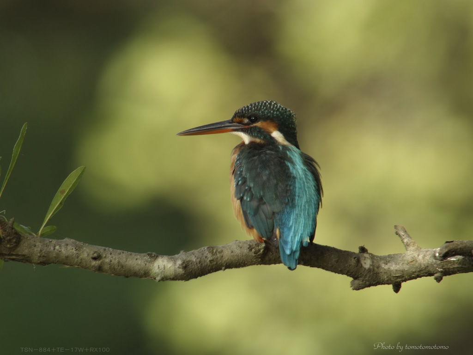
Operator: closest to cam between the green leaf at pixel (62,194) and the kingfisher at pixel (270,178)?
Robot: green leaf
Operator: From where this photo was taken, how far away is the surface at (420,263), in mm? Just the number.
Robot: 480
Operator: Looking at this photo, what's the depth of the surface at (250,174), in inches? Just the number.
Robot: 21.0
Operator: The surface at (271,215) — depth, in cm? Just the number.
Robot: 50.9
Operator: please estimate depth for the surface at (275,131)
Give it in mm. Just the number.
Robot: 599
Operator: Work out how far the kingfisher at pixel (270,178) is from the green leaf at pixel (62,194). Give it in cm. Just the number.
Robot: 15.3
